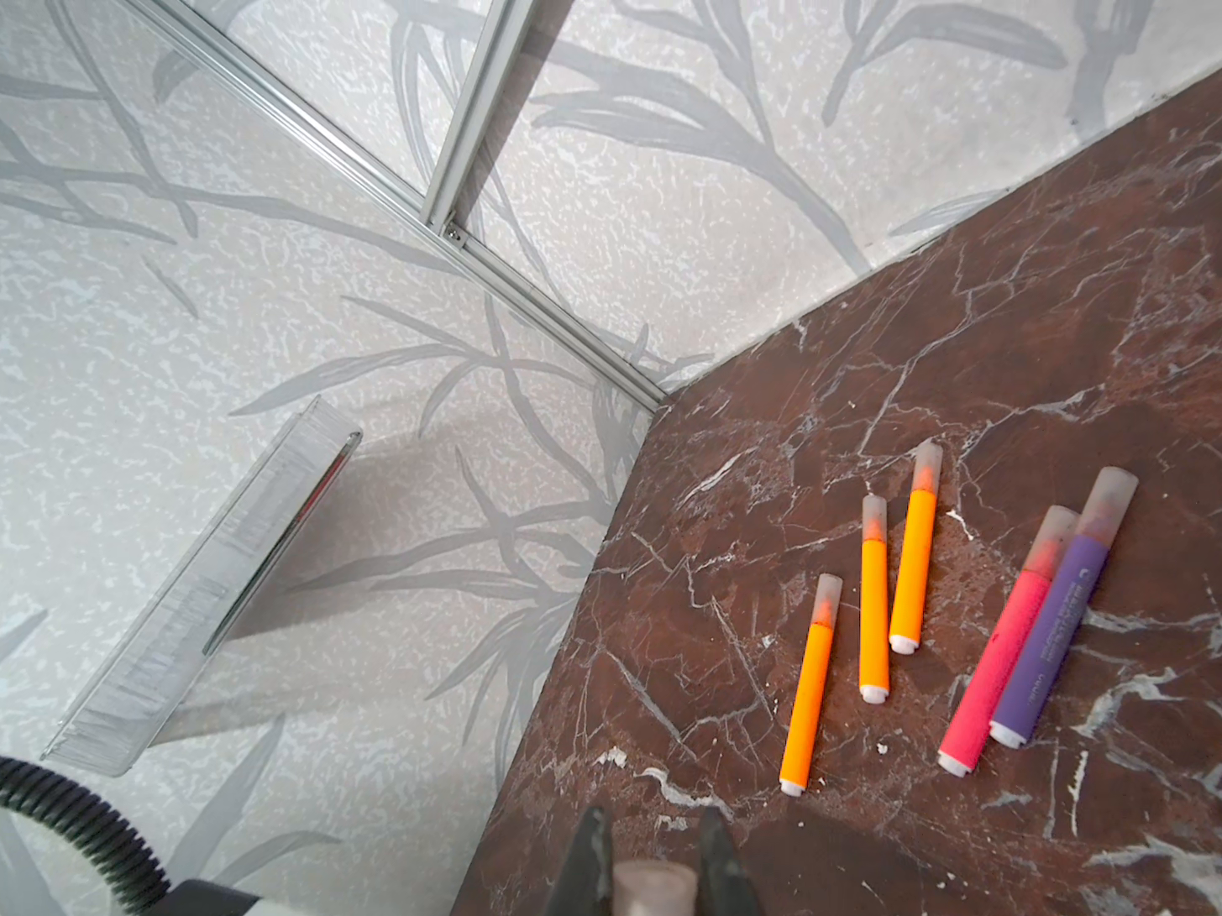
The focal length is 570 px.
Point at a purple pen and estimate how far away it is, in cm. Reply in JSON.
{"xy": [1049, 638], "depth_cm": 25.9}
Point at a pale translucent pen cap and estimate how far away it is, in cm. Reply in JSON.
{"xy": [826, 606], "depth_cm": 38.2}
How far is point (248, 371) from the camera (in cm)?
65.0
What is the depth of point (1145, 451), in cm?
27.7
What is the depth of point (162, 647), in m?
0.493
